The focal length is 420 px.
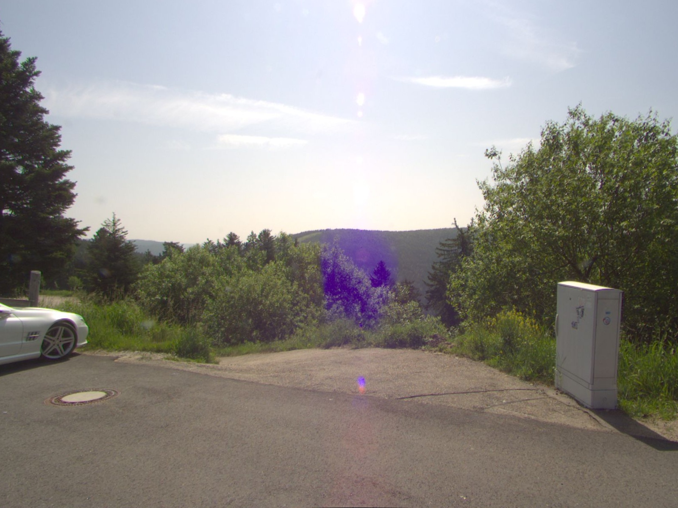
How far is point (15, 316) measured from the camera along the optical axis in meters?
6.50

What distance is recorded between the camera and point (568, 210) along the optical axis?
9.10m

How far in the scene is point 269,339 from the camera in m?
16.1

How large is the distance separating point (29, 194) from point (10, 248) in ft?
7.27

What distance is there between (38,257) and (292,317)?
10588 mm

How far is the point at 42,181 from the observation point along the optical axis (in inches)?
686

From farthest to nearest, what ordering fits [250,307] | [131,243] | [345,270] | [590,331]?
[131,243], [345,270], [250,307], [590,331]

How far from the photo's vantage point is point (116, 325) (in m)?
8.79

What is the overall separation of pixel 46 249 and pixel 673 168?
21375 mm

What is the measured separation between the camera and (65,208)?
18.7m

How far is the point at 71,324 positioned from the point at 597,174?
38.5 feet

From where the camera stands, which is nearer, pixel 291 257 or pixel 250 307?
pixel 250 307

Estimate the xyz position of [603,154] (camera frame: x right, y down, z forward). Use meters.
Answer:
(5.95, -2.16, 9.15)

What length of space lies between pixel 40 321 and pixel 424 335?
265 inches

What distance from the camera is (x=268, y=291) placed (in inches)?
595

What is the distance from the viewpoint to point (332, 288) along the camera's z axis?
61.2ft

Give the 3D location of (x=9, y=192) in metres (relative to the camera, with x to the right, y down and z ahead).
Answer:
(-13.10, -2.35, 17.21)

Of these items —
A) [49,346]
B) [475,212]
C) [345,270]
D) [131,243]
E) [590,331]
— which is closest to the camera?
[590,331]

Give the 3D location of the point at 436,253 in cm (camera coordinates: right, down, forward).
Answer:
(1449, -4, 6115)

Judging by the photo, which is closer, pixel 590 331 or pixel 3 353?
pixel 590 331

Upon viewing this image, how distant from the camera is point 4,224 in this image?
54.2 feet

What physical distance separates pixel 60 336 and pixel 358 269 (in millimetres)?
13149
